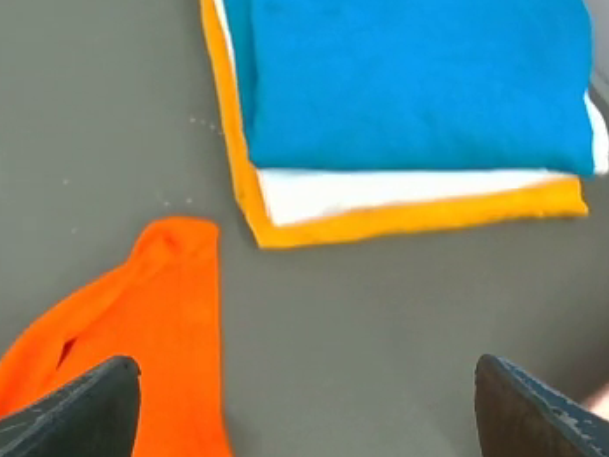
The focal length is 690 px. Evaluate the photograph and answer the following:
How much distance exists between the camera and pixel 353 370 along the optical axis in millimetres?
344

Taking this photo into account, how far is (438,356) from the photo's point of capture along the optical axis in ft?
1.14

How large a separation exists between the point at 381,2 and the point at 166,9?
0.16 meters

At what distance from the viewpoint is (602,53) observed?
1.497 ft

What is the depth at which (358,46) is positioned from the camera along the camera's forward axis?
1.008 feet

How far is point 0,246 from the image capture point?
361 mm

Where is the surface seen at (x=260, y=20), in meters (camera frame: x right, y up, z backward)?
(-0.019, 0.091, -0.307)

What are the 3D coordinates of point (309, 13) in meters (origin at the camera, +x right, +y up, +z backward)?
(0.002, 0.095, -0.311)

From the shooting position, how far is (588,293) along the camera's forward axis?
0.36 meters

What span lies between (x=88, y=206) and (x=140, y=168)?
3.5cm

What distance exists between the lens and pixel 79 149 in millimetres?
383

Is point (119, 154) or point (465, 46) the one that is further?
point (119, 154)

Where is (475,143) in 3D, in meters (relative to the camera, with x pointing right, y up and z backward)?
(0.077, 0.038, -0.307)

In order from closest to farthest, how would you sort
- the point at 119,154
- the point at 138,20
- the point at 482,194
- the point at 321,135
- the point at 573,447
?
the point at 573,447, the point at 321,135, the point at 482,194, the point at 119,154, the point at 138,20

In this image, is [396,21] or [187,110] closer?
[396,21]

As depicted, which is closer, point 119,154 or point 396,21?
point 396,21

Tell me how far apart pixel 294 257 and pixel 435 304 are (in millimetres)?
79

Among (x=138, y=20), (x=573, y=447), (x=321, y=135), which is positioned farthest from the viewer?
(x=138, y=20)

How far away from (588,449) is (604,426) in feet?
0.04

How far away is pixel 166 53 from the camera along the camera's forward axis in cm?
40.7

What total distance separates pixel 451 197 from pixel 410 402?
0.344 feet

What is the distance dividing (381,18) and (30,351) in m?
0.23

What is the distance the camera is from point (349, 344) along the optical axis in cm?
34.9
